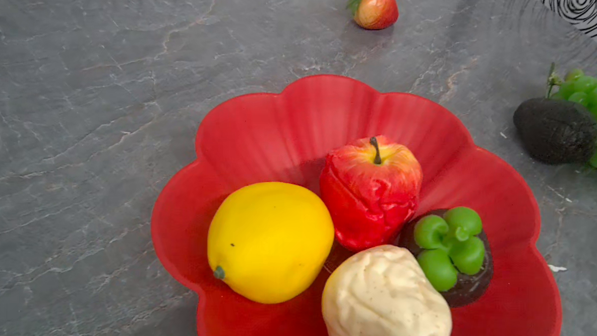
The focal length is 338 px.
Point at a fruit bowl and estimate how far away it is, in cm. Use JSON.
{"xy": [294, 120], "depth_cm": 28.1}
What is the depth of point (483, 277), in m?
0.209
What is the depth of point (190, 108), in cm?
31.6
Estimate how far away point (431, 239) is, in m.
0.204
